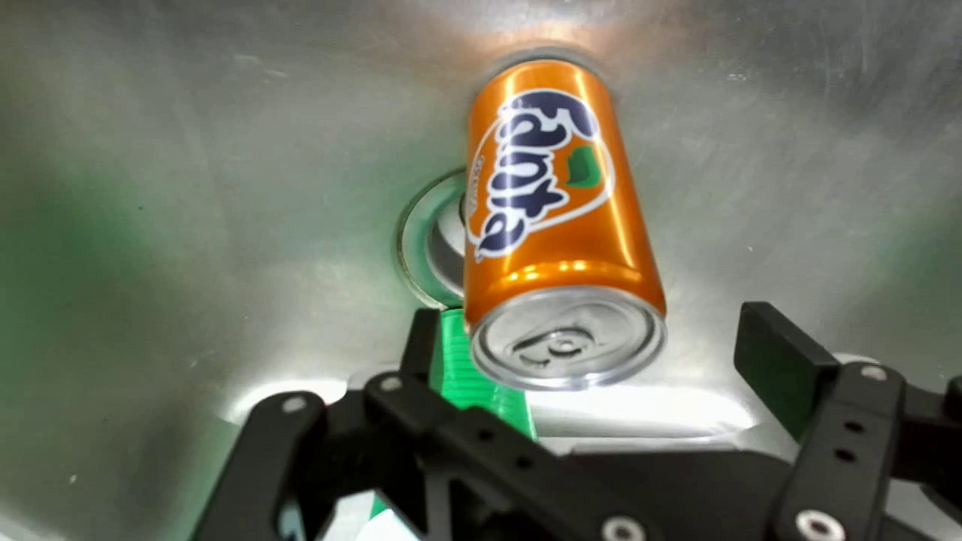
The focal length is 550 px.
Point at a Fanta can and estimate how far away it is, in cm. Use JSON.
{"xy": [556, 195], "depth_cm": 15.1}
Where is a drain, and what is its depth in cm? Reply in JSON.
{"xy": [432, 241], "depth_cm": 28.1}
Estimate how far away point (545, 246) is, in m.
0.142
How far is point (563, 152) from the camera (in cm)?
16.1
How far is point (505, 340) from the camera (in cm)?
14.9
